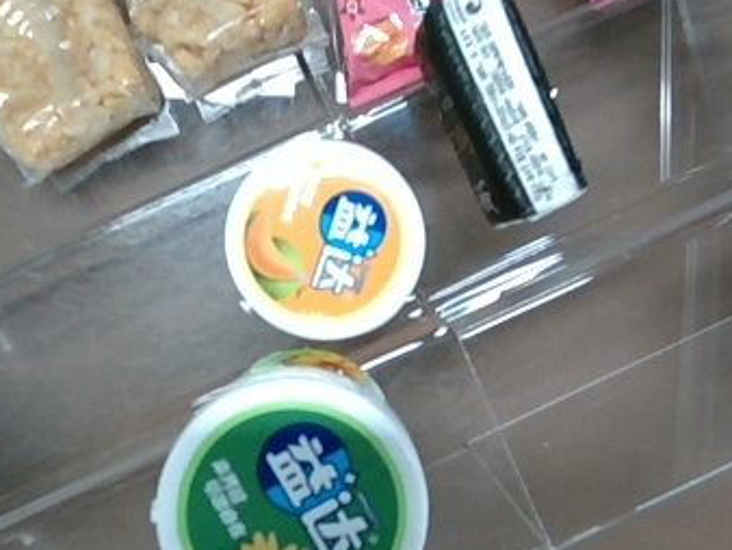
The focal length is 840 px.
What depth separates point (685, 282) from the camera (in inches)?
15.83

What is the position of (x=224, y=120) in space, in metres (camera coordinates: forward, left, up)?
(0.392, 0.066, 0.072)

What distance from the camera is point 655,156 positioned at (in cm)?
40.2

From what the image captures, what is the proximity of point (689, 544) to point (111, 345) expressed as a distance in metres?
0.295

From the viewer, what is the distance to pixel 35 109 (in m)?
0.347

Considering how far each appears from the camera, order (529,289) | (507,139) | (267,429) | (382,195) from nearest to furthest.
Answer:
(267,429)
(382,195)
(507,139)
(529,289)

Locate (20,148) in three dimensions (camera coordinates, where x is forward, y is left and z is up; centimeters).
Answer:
(34.5, 14.3, 5.2)

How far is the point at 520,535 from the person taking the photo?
1.304 feet

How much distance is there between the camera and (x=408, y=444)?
6.64 inches

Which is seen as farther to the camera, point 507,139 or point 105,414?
point 105,414

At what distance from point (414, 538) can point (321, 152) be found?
10.7 centimetres

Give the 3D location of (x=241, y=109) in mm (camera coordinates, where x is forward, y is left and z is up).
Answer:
(392, 58, 77)

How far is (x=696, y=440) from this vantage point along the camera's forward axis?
1.318ft

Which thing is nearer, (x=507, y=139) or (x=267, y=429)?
(x=267, y=429)

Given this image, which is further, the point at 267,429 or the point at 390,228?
the point at 390,228

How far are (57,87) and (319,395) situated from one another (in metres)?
0.240

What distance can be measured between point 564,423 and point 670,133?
149 mm

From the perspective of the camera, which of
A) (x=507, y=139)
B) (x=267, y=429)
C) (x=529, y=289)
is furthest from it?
(x=529, y=289)

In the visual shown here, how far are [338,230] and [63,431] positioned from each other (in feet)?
0.754

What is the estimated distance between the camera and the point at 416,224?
0.228 m

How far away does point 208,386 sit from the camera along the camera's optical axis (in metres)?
0.393

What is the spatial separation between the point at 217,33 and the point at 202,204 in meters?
0.088

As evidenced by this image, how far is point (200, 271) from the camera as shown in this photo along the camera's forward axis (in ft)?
1.290
